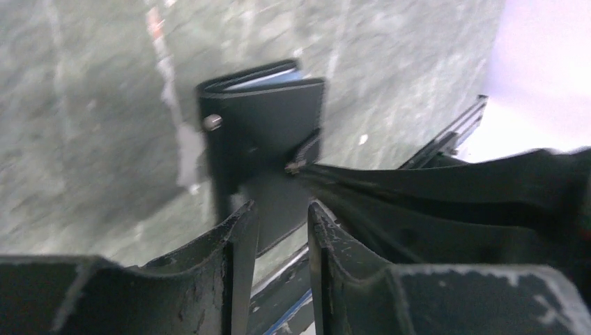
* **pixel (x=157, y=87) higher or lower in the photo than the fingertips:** higher
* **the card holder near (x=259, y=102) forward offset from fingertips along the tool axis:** 44 mm
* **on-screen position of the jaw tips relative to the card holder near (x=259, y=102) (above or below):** below
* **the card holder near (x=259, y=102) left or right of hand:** left
